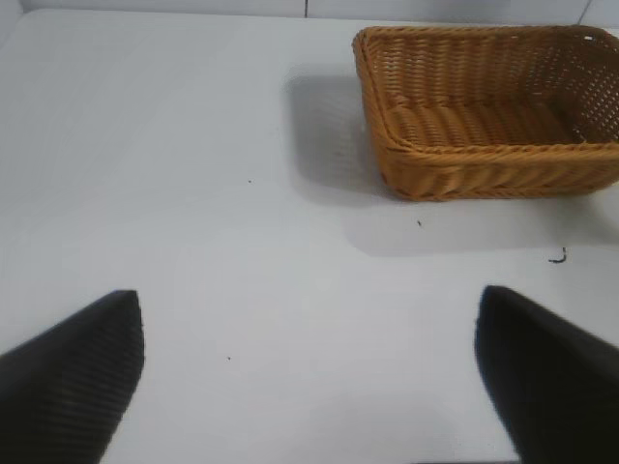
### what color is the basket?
Orange-brown

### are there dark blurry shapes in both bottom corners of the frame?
Yes, on both sides

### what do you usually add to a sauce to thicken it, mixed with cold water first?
Cornstarch

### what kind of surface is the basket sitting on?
A smooth white surface with thin seams

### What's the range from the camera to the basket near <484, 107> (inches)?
22.0 inches.

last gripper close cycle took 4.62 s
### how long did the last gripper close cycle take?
The last gripper close cycle took 4.62 s.

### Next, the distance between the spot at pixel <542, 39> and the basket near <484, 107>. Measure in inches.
3.4 inches.

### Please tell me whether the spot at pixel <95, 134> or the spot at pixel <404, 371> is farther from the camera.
The spot at pixel <95, 134>.

